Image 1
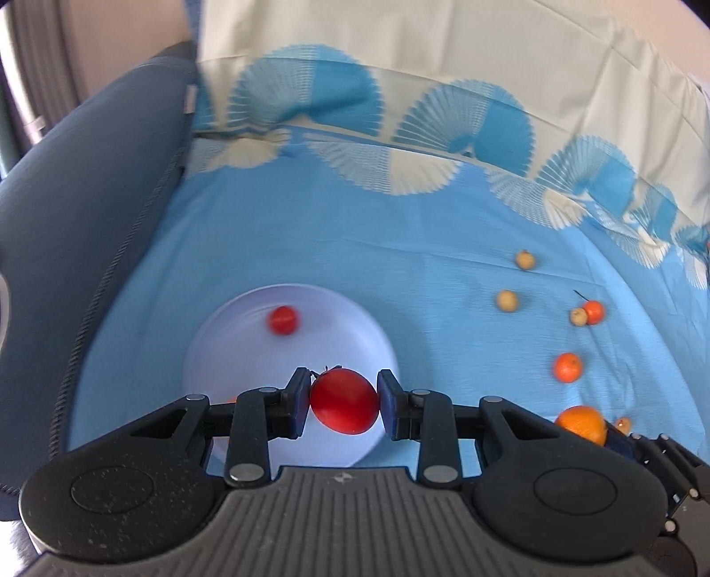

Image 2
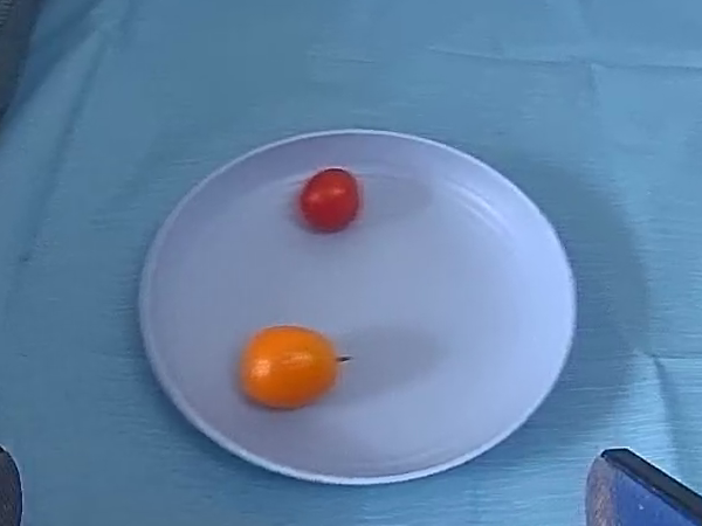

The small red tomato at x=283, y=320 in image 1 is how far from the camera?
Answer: Approximately 32.0 cm
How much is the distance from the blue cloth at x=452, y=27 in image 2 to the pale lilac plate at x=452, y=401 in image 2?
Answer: Approximately 26.8 cm
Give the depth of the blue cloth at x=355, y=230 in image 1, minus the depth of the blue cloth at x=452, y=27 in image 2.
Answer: -11.2 cm
